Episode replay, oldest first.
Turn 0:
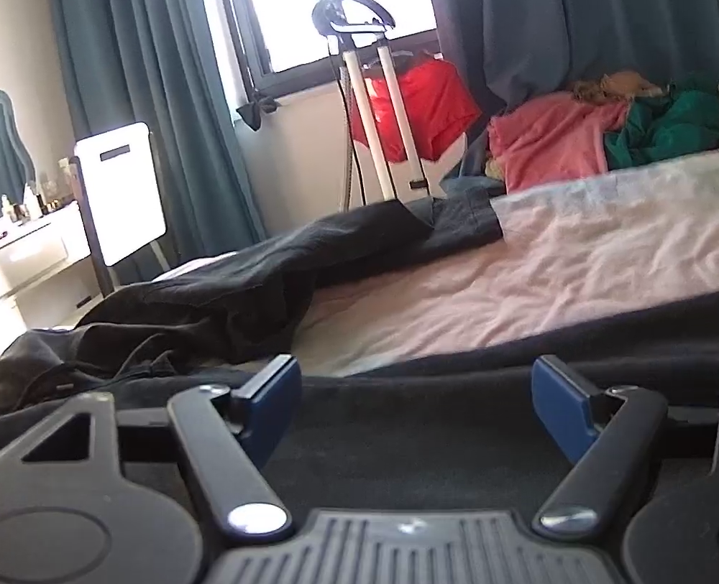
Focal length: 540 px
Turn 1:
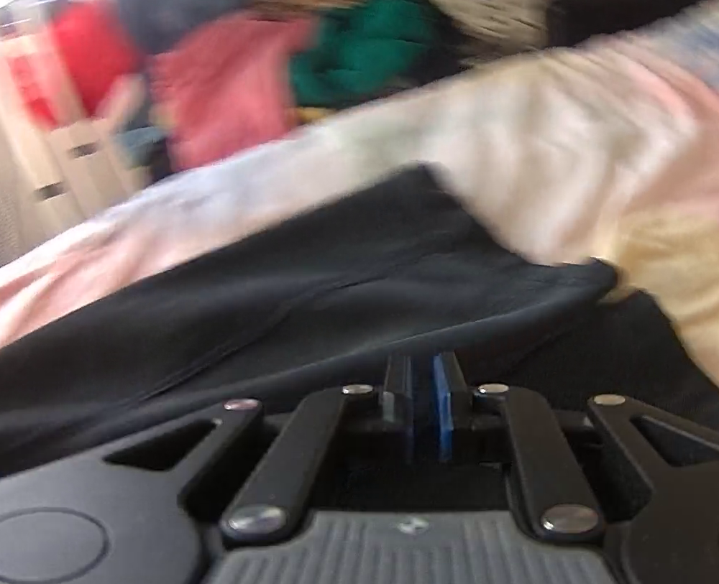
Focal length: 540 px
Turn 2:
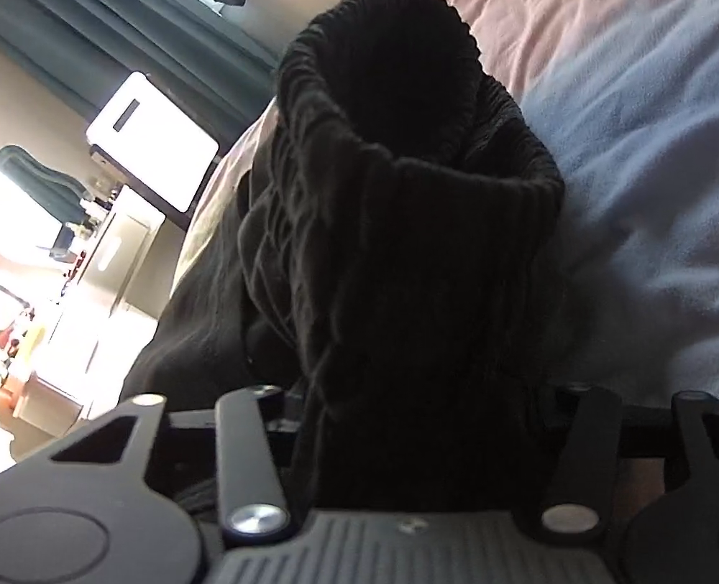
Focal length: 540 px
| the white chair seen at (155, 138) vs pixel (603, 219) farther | the white chair seen at (155, 138) |
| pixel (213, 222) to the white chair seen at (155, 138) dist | 93 centimeters |
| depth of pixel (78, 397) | 119 centimeters |
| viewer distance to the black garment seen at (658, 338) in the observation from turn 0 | 35 centimeters |
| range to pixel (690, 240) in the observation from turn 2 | 15 centimeters |
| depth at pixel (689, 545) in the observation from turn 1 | 5 centimeters |
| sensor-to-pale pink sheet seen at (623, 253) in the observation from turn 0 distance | 50 centimeters |
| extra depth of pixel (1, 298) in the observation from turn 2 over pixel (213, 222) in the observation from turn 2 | 71 centimeters |
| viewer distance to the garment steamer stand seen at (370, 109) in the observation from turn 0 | 124 centimeters |
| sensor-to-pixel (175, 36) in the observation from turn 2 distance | 166 centimeters |
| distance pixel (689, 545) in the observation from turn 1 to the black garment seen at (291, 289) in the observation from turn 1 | 33 centimeters |
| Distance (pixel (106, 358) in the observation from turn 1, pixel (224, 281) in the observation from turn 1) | 10 centimeters |
